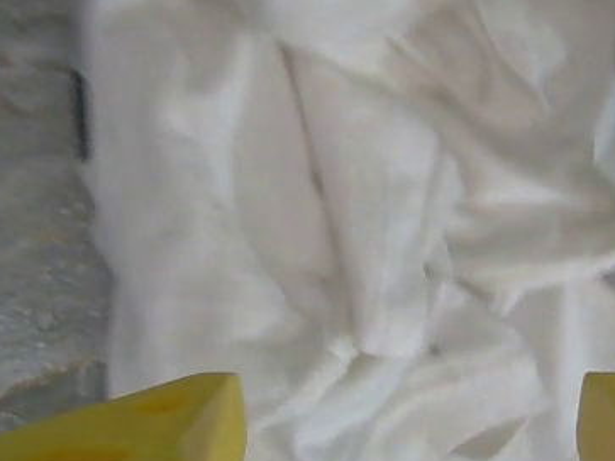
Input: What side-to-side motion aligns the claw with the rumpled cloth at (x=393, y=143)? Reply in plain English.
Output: To line the gripper up with the rumpled cloth at (x=393, y=143), it needs to move 0.2 inches left.
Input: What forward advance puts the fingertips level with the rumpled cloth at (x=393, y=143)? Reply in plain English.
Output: The axial distance from the jaws to the rumpled cloth at (x=393, y=143) is 5.2 inches.
